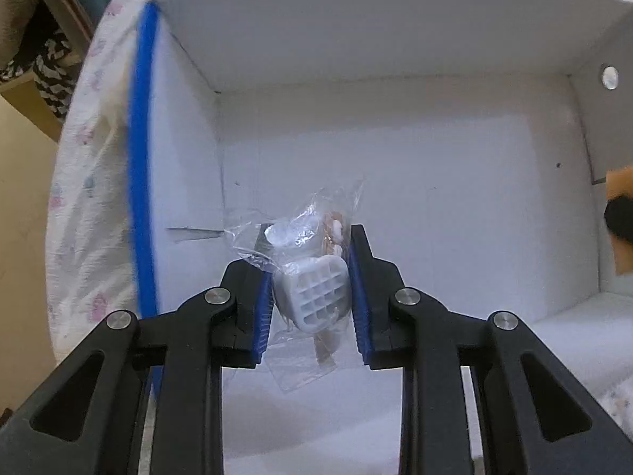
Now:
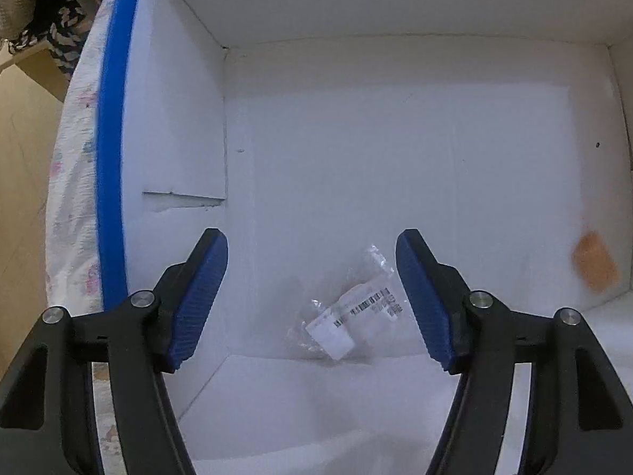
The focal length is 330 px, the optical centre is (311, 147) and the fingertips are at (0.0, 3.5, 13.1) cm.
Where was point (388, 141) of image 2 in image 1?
[367, 176]
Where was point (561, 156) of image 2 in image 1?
[523, 179]
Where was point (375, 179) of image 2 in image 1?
[356, 210]
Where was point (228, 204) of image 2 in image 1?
[227, 235]
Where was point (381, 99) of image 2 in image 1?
[360, 139]
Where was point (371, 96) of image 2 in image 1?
[351, 136]
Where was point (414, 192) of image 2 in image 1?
[391, 222]
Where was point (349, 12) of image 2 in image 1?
[330, 61]
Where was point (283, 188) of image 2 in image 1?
[275, 220]
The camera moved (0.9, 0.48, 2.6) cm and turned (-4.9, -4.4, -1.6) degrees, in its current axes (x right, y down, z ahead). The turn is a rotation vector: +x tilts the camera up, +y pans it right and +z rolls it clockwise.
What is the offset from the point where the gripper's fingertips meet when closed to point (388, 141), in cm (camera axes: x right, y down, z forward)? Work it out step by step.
Match in image 1: (367, 176)
Lens distortion: small
With the camera's turn undone = (367, 176) rotated by (4.9, 4.4, 1.6) degrees = (393, 150)
Parallax in y = 150 − 141 = 9 px, too small to triangulate
Depth by eye ≈ 19.9 cm
Right of the camera = (x − centre x) × depth / focal length = (388 − 311) × 19.9 / 330 = 4.6 cm
Down from the camera = (y − centre y) × depth / focal length = (141 − 147) × 19.9 / 330 = -0.4 cm
From the fingertips = (right, down, depth) − fingertips = (4.6, -0.4, 19.9) − (0.0, 3.5, 13.1) = (4.6, -3.9, 6.8) cm
Would closing now pinch that exact spot? no
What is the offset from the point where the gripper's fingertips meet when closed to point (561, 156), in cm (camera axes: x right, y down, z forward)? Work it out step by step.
Match in image 1: (523, 179)
Lens distortion: too large to triangulate
Depth by eye ≈ 18.3 cm
Right of the camera ≈ 17.5 cm
Down from the camera ≈ 0.6 cm
From the fingertips = (right, down, depth) − fingertips = (17.5, 0.6, 18.3) − (0.0, 3.5, 13.1) = (17.5, -2.9, 5.2) cm
Would closing now pinch that exact spot? no
